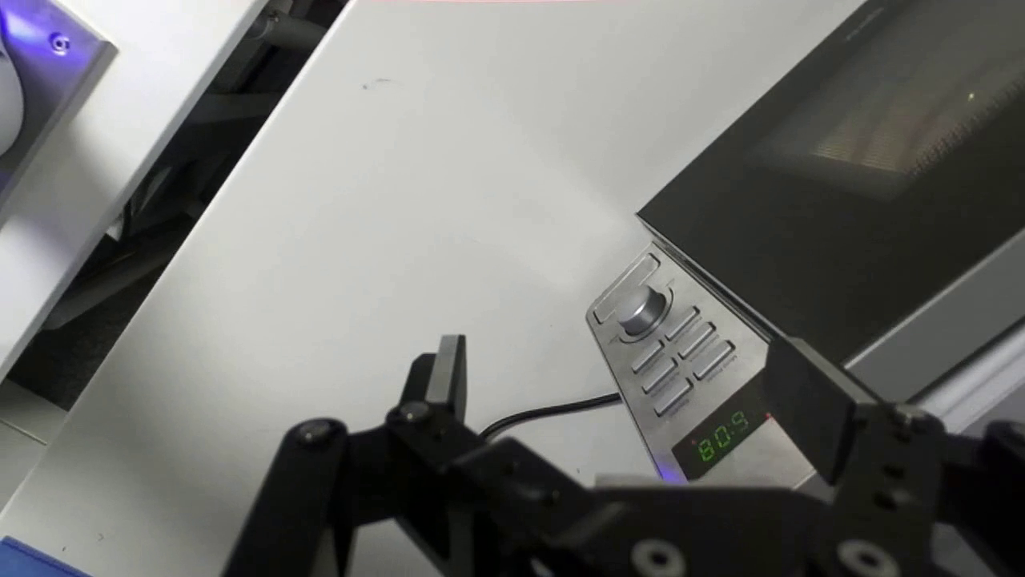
the round metallic knob at pixel <642, 305> grip opening: 3.1cm
the microwave at pixel <834, 227> or the round metallic knob at pixel <642, 305> farther away: The round metallic knob
